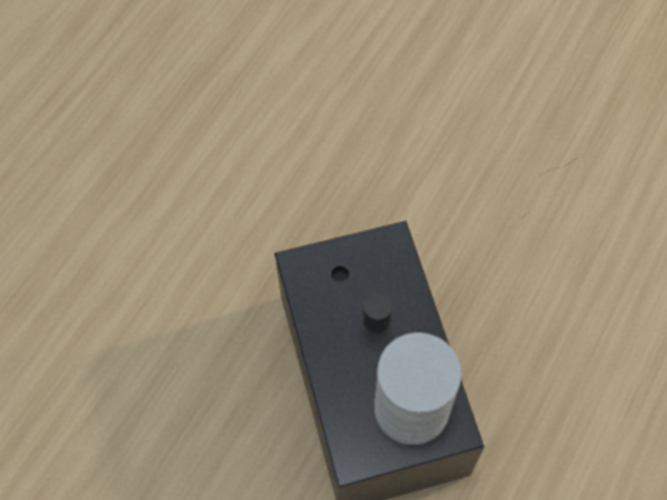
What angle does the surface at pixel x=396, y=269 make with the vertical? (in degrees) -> Approximately 90°
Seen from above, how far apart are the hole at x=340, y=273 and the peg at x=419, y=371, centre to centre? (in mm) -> Approximately 43 mm
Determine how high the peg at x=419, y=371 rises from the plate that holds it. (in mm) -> Approximately 29 mm
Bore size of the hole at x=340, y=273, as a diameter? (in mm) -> Approximately 5 mm
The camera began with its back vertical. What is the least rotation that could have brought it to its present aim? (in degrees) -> Approximately 63°
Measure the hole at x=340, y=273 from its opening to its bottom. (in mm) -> Approximately 4 mm
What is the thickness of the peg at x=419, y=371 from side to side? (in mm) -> Approximately 20 mm
